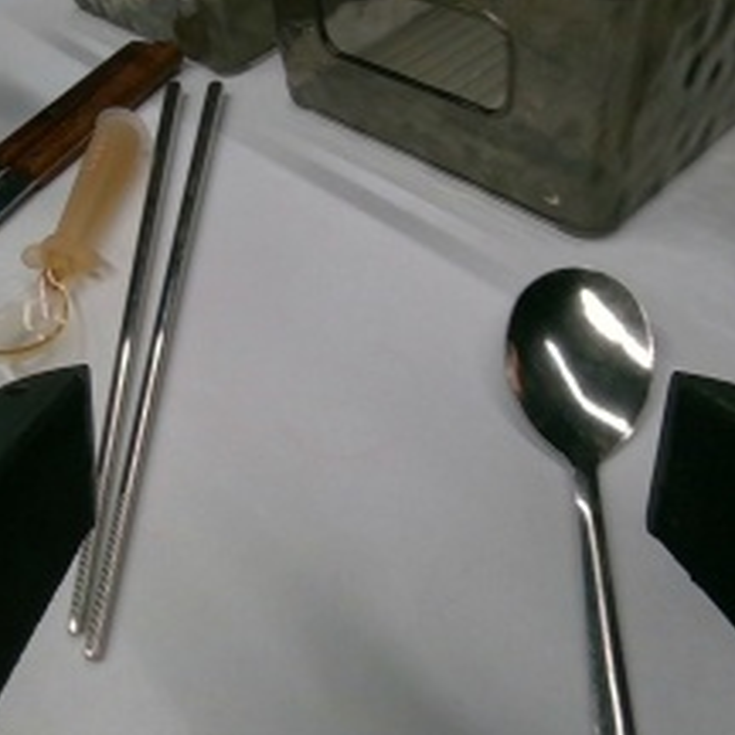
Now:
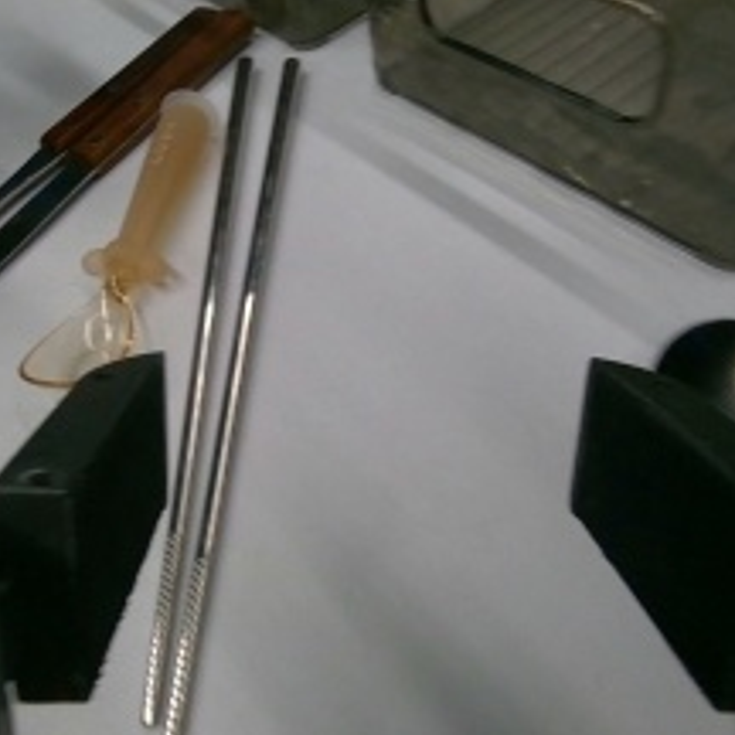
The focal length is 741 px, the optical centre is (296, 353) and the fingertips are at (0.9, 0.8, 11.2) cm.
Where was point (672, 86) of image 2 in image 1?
[517, 81]
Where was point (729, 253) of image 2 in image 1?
[583, 223]
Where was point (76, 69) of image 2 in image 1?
[21, 97]
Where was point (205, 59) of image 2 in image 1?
[138, 85]
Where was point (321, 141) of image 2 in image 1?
[241, 150]
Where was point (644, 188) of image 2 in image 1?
[511, 173]
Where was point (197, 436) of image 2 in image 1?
[122, 395]
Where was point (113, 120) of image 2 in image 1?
[53, 138]
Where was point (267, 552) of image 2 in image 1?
[183, 477]
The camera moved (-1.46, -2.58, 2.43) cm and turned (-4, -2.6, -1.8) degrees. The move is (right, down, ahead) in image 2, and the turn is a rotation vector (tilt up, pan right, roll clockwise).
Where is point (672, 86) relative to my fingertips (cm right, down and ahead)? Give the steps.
Same point in image 1: (517, 81)
Lens distortion: small
Without the rotation = (517, 81) rotated by (4, 2.6, 1.8) degrees = (571, 24)
Disparity in x = 571 - 672 = -101 px
Pixels from centre = 571 - 296 = 275 px
Depth = (focal length * move right - pixels from centre * move ahead) / disparity = (741 * (-1.46) - 275 * 2.43) / (-101) = (-1081.86 - 668.25) / (-101) = -1750.11 / (-101) = 17.3 cm
Right of the camera = (x - centre x) * depth / focal length = (672 - 296) * 17.3 / 741 = 8.8 cm
Down from the camera = (y - centre y) * depth / focal length = (86 - 353) * 17.3 / 741 = -6.2 cm
From the fingertips = (right, down, depth) - fingertips = (8.8, -6.2, 17.3) - (0.9, 0.8, 11.2) = (7.9, -7.0, 6.1) cm
Between the fingers? no
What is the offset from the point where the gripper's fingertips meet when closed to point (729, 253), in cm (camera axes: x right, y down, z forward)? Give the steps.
Same point in image 1: (583, 223)
Lens distortion: small
Without the rotation = (583, 223) rotated by (4, 2.6, 1.8) degrees = (632, 176)
Disparity in x = 632 - 729 = -97 px
Pixels from centre = 632 - 296 = 336 px
Depth = (focal length * move right - pixels from centre * move ahead) / disparity = (741 * (-1.46) - 336 * 2.43) / (-97) = (-1081.86 - 816.48) / (-97) = -1898.34 / (-97) = 19.6 cm
Right of the camera: about 11.6 cm
Down from the camera: about -2.7 cm
From the fingertips = (right, down, depth) - fingertips = (11.6, -2.7, 19.6) - (0.9, 0.8, 11.2) = (10.7, -3.5, 8.4) cm
Between the fingers? no
